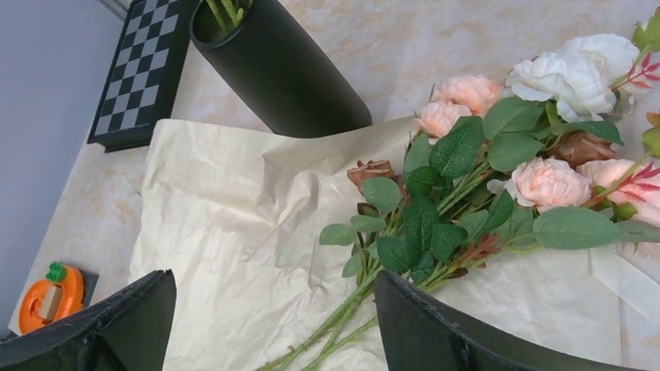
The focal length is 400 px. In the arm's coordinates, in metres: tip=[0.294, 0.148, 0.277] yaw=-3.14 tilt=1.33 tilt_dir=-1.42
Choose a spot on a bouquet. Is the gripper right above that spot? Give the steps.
Bouquet: at (514, 183)
Spot straight below the gripper: (421, 347)
Gap right in the picture ≈ 0.098 m
Gap up in the picture ≈ 0.109 m
Picture right, in the arm's axes = (cos(yaw), sin(yaw)) = (cos(-3.14), sin(-3.14)) = (-1.000, -0.002)
Picture up, in the arm's axes = (-sin(yaw), cos(yaw)) = (0.002, -1.000)
Move = gap right * picture right + gap up * picture up = 0.098 * (-1.000, -0.002) + 0.109 * (0.002, -1.000) = (-0.098, -0.109) m
Target = tip + move = (0.294, 0.148) + (-0.098, -0.109) = (0.196, 0.039) m
Distance to move = sqrt((-0.098)^2 + (-0.109)^2) = 0.147 m
Lined up (within 0.02 m)? 0.147 >= 0.02, so no
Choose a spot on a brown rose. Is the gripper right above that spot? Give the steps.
Brown rose: at (377, 169)
Spot straight below the gripper: (421, 347)
Gap right in the picture ≈ -0.013 m
Gap up in the picture ≈ 0.168 m
Picture right, in the arm's axes = (cos(yaw), sin(yaw)) = (cos(-3.14), sin(-3.14)) = (-1.000, -0.002)
Picture up, in the arm's axes = (-sin(yaw), cos(yaw)) = (0.002, -1.000)
Move = gap right * picture right + gap up * picture up = -0.013 * (-1.000, -0.002) + 0.168 * (0.002, -1.000) = (0.013, -0.168) m
Target = tip + move = (0.294, 0.148) + (0.013, -0.168) = (0.307, -0.020) m
Distance to move = sqrt(0.013^2 + (-0.168)^2) = 0.169 m
Lined up (within 0.02 m)? 0.169 >= 0.02, so no
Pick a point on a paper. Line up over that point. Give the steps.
Paper: at (245, 190)
Spot straight below the gripper: (421, 347)
Gap right in the picture ≈ -0.162 m
Gap up in the picture ≈ 0.176 m
Picture right, in the arm's axes = (cos(yaw), sin(yaw)) = (cos(-3.14), sin(-3.14)) = (-1.000, -0.002)
Picture up, in the arm's axes = (-sin(yaw), cos(yaw)) = (0.002, -1.000)
Move = gap right * picture right + gap up * picture up = -0.162 * (-1.000, -0.002) + 0.176 * (0.002, -1.000) = (0.162, -0.176) m
Target = tip + move = (0.294, 0.148) + (0.162, -0.176) = (0.456, -0.028) m
Distance to move = sqrt(0.162^2 + (-0.176)^2) = 0.239 m
Lined up before the move (within 0.02 m)? 0.239 >= 0.02, so no
